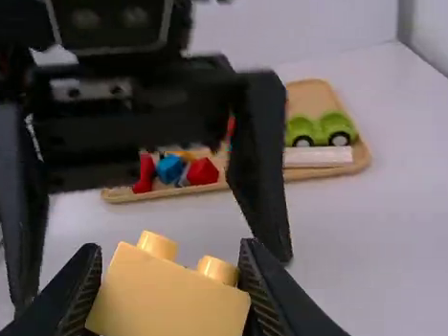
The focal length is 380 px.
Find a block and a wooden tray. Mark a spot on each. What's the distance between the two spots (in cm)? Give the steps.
Block: pixel (155, 304), depth ~ 8.0 cm
Wooden tray: pixel (312, 97), depth ~ 64.9 cm
Difference in the image plane ~ 26.1 cm
Depth difference = 64.9 - 8.0 = 56.9 cm
Total distance = sqrt(difference in the image plane**2 + depth difference**2) = sqrt(26.1**2 + 56.9**2) = 62.6 cm
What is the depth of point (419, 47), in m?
0.728
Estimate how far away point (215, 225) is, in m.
0.456
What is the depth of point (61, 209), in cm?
56.2
